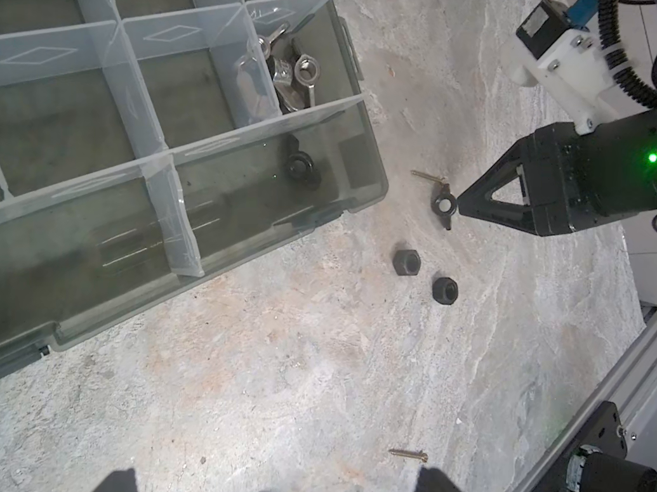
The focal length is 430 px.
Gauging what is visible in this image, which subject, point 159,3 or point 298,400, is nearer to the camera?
point 159,3

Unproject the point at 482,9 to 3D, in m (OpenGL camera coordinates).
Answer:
(0.157, 0.233, -0.473)

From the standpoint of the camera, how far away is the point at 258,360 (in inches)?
11.60

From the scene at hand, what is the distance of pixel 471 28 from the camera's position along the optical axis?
1.510 feet

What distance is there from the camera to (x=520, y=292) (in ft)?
1.583

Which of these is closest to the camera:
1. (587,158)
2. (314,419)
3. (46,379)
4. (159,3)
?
(46,379)

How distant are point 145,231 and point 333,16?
0.602 feet

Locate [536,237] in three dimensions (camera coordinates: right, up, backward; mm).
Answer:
(226, 8, -507)

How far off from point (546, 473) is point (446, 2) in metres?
0.465

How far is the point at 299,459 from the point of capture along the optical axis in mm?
309

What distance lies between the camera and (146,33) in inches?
8.73

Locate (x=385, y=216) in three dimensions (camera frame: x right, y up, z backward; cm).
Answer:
(4.6, 2.3, -37.5)

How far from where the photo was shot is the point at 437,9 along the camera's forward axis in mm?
432

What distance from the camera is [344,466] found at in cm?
33.3

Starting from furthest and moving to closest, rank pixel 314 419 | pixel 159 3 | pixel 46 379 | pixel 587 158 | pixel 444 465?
1. pixel 444 465
2. pixel 314 419
3. pixel 587 158
4. pixel 159 3
5. pixel 46 379

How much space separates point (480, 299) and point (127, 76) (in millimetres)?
369

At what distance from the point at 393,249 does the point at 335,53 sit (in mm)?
158

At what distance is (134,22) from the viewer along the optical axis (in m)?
0.202

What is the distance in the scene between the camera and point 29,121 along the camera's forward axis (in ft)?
0.712

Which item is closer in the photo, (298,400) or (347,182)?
(298,400)

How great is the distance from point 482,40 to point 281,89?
278 mm

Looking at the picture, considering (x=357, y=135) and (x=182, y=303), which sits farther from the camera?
(x=357, y=135)

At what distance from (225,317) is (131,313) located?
3.40 inches
